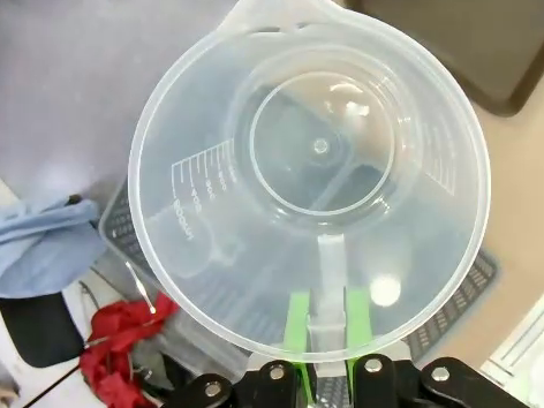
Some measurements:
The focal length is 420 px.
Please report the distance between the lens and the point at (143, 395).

Depth: 1612 mm.

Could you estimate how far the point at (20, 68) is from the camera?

The point at (20, 68) sits about 1775 mm away.

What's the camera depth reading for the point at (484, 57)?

Maybe 506 mm.

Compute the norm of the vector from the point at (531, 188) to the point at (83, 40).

That's roughly 1811 mm.

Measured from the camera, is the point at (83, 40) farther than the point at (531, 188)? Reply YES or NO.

YES

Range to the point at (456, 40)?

It's about 511 mm away.

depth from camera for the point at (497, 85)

It's about 508 mm away.

